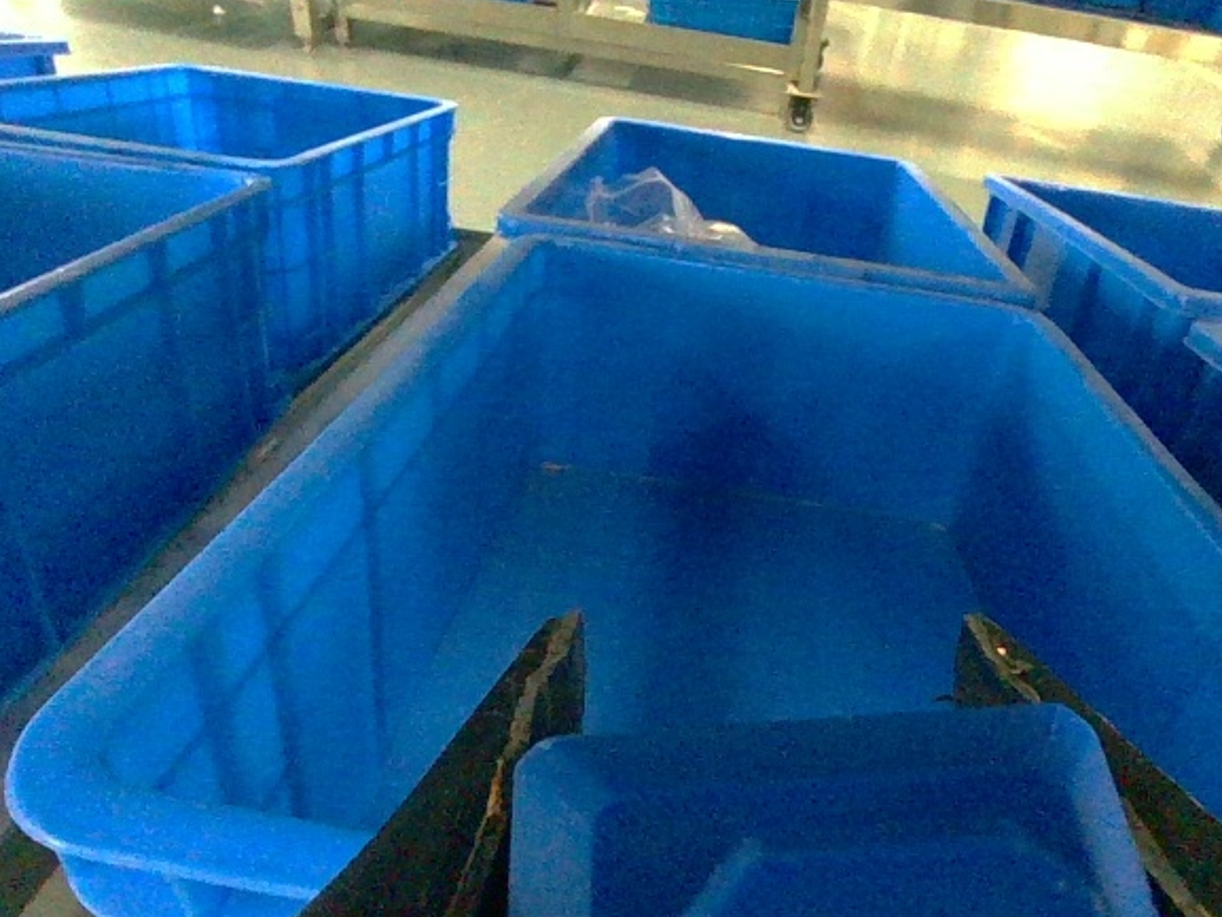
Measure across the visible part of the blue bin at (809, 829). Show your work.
Physical size ≈ 4.7 cm
Endpoints: (513, 829), (1127, 829)
Size in the image = 1127 − 513 = 614 px
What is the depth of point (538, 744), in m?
0.070
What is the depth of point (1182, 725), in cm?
30.0
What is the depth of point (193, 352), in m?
0.479
